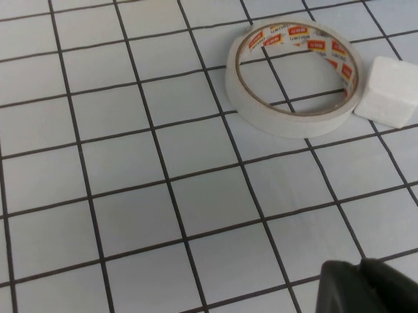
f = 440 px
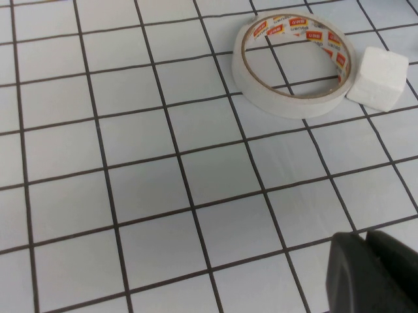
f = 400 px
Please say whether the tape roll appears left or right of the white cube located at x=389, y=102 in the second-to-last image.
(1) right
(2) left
(2)
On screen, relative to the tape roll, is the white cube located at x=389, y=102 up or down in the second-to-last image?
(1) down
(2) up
(1)
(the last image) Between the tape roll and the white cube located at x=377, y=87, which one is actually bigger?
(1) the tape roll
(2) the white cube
(1)
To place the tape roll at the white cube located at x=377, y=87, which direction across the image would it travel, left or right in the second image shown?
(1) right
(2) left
(1)
